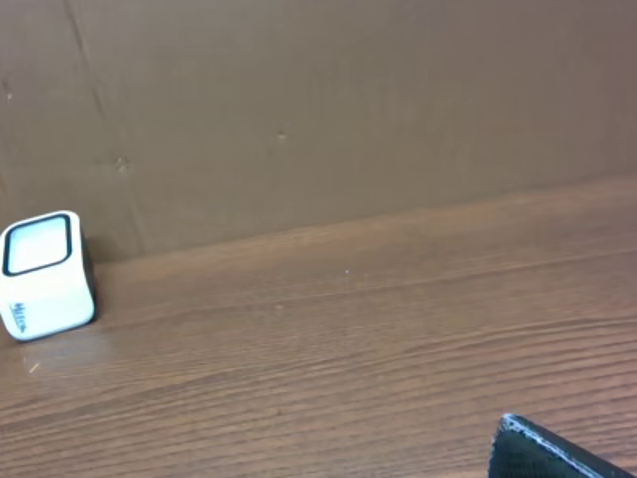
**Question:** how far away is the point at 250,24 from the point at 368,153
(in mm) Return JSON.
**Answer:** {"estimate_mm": 197}

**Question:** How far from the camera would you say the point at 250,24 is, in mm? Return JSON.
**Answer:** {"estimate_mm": 553}

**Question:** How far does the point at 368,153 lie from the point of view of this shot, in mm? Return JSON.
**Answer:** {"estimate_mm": 626}

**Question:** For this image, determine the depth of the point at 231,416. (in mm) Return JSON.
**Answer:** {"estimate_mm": 362}

